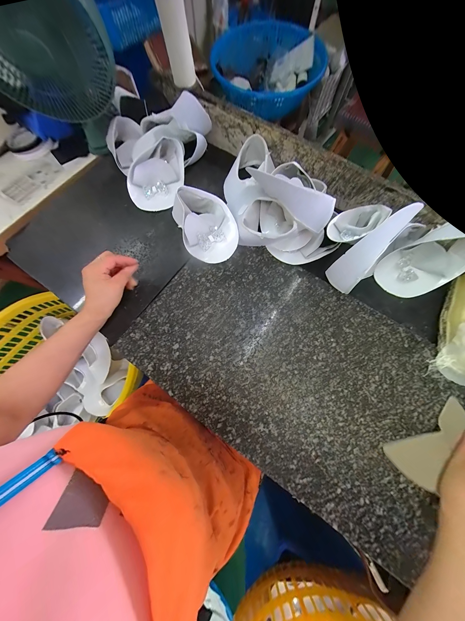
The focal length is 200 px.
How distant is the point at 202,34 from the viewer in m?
1.102

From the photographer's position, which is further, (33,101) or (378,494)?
(33,101)

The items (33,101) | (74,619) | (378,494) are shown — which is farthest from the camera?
(33,101)

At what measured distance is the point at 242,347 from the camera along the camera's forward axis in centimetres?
37.7

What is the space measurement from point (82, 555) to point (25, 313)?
0.764 m

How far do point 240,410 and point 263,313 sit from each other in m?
0.178

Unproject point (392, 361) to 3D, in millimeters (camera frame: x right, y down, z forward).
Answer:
(286, 91, 366)

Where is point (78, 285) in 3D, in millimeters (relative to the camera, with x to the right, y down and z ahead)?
(-337, -55, 448)

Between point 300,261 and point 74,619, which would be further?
point 300,261

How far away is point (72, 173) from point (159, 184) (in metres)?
0.288

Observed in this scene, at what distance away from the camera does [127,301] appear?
1.350ft

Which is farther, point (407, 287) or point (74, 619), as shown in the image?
point (407, 287)

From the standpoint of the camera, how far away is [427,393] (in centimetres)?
35.0

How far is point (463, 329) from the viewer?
13.59 inches

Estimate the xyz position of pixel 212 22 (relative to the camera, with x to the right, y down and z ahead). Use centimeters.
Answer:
(-11.0, -154.6, 109.8)

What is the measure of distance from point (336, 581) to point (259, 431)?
0.463 meters

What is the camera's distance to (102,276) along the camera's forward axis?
344mm

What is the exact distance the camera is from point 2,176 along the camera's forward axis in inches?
20.54

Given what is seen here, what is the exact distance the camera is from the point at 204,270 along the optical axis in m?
0.425

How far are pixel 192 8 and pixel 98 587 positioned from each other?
1.848 metres

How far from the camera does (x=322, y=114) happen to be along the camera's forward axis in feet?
3.846

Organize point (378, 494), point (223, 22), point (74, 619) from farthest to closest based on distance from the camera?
point (223, 22) > point (378, 494) > point (74, 619)

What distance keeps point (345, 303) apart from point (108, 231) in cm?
54.0
